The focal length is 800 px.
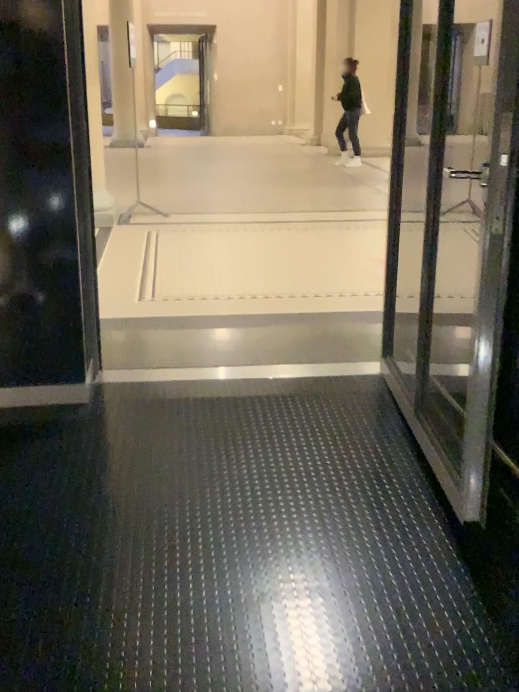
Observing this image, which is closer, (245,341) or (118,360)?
(118,360)

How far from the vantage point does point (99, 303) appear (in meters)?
4.62

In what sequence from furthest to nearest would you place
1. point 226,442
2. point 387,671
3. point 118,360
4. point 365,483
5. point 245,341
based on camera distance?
point 245,341 > point 118,360 > point 226,442 > point 365,483 > point 387,671

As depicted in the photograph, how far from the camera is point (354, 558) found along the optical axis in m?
2.42

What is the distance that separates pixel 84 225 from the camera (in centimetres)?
344

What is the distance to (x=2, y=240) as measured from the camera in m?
3.08

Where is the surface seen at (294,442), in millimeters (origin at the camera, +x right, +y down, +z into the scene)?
(132, 368, 3098)

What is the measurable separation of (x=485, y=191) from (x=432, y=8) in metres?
0.81

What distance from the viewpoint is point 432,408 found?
2.94 meters

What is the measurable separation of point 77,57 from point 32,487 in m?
1.73

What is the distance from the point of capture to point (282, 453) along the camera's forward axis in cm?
301

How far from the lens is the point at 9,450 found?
9.89 feet

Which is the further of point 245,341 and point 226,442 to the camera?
point 245,341

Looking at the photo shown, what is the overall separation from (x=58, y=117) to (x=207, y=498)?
1.61 meters

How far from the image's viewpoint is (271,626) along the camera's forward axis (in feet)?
7.05

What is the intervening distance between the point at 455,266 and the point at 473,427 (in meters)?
0.72

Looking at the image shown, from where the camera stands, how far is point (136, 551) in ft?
8.01

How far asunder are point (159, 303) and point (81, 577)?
2.53 meters

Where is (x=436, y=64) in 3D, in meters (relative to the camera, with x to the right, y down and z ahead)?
(0.59, -0.94, 2.64)

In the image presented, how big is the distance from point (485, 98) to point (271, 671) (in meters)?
1.55

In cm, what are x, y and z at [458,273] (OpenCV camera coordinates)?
(70, -25, 283)

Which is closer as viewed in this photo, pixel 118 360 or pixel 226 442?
pixel 226 442

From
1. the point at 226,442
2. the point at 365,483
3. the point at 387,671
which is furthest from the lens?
the point at 226,442
